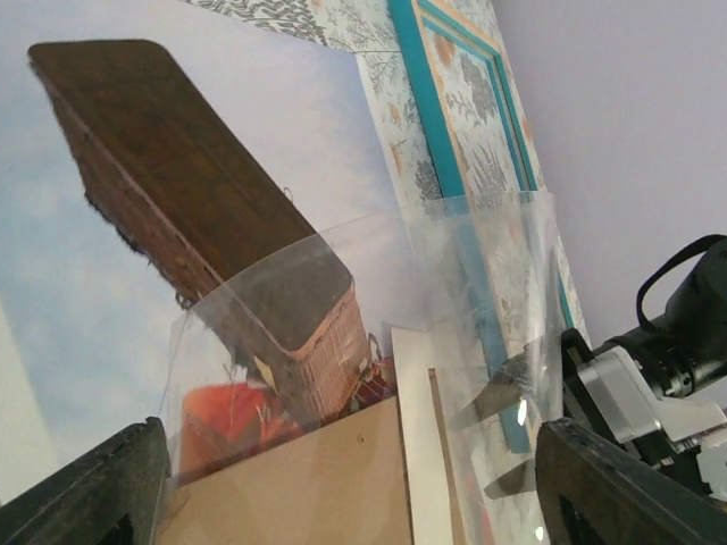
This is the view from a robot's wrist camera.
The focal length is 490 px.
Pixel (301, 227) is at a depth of 10 inches.
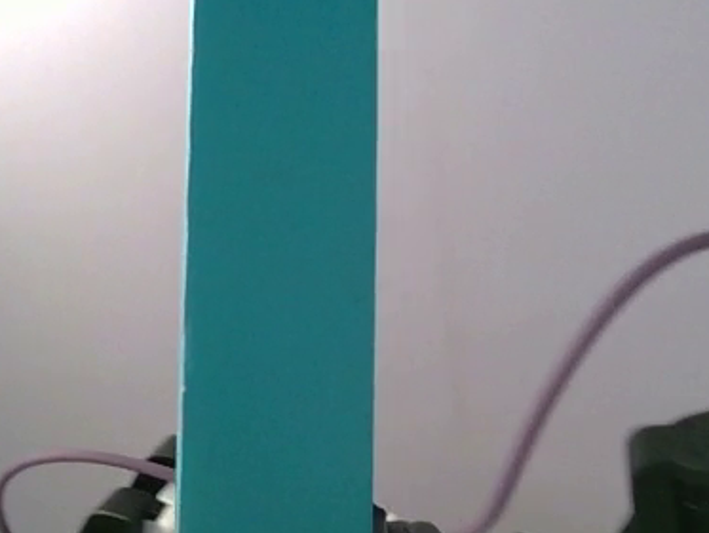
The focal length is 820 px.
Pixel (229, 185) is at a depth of 3 inches.
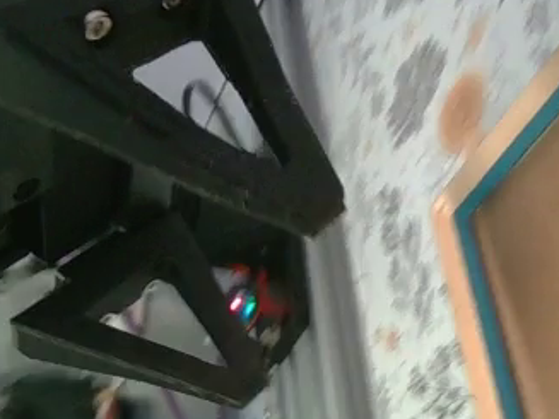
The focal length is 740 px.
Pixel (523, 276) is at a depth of 11 inches.
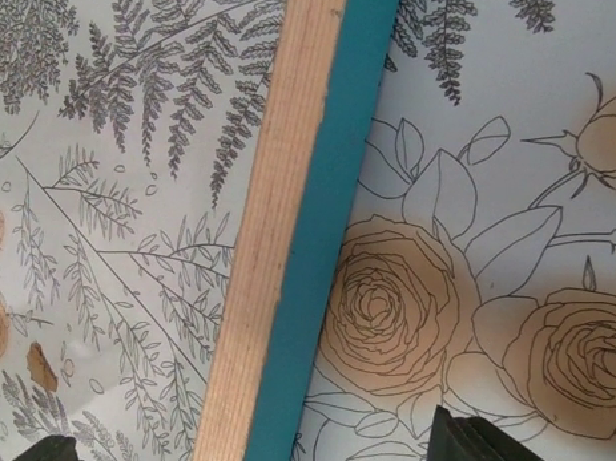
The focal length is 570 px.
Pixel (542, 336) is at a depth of 4 inches.
